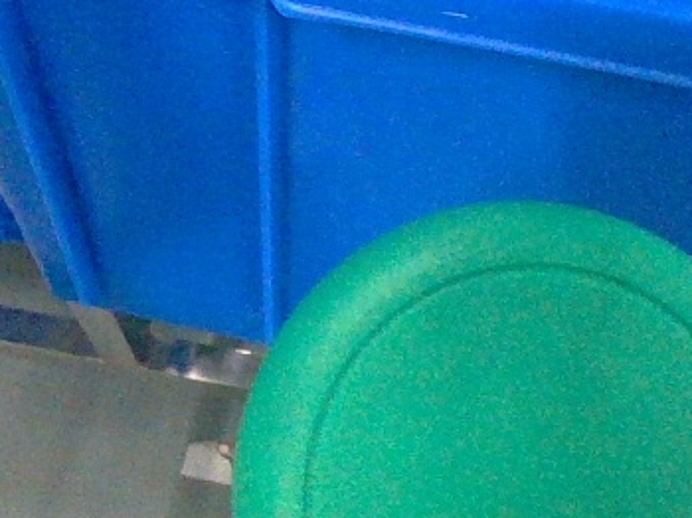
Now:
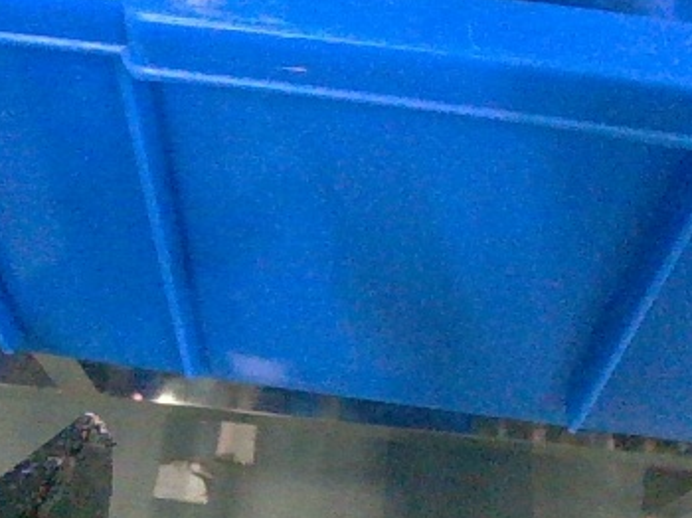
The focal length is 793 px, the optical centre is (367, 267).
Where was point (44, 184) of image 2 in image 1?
[154, 128]
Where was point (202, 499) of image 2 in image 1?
[227, 480]
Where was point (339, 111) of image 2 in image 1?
[483, 66]
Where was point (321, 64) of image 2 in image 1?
[484, 8]
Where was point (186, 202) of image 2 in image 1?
[301, 156]
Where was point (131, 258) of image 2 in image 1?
[231, 213]
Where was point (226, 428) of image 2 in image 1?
hidden
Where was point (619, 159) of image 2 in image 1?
out of view
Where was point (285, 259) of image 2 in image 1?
[393, 225]
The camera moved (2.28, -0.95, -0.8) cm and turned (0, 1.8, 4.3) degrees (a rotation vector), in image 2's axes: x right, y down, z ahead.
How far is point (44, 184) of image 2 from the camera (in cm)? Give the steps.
Same point in image 1: (154, 128)
Lens distortion: small
Without the rotation = (154, 128) rotated by (0, -1.8, -4.3) degrees = (117, 144)
Disparity in x = 117 - 44 = 73 px
Pixels from centre = 117 - 367 = -250 px
Depth = (focal length * move right - pixels from centre * move ahead) / disparity = (793 * 2.28 - (-250) * (-0.8)) / 73 = (1808.04 - 200) / 73 = 1608.04 / 73 = 22.0 cm
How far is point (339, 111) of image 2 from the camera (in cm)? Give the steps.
Same point in image 1: (483, 66)
Lens distortion: small
Without the rotation = (483, 66) rotated by (0, -1.8, -4.3) degrees = (442, 60)
Disparity in x = 442 - 339 = 103 px
Pixels from centre = 442 - 367 = 75 px
Depth = (focal length * move right - pixels from centre * move ahead) / disparity = (793 * 2.28 - 75 * (-0.8)) / 103 = (1808.04 - (-60)) / 103 = 1868.04 / 103 = 18.1 cm
